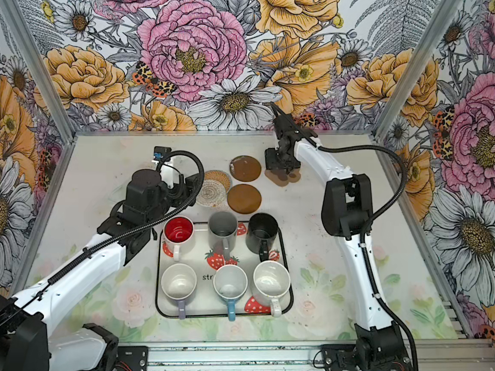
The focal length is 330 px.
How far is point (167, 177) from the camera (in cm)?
71.9
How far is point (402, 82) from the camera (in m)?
1.10
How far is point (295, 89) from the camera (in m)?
1.15
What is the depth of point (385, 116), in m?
1.20
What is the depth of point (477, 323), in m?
0.83
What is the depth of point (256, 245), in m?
0.91
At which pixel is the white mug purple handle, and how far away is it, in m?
(179, 281), 0.866 m
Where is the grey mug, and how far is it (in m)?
(222, 226), 0.862 m
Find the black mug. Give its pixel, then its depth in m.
(262, 231), 0.948 m
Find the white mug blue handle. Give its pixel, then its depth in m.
(230, 283), 0.861 m
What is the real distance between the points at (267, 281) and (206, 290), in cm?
16.4
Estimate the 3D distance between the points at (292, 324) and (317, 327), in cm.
6.1
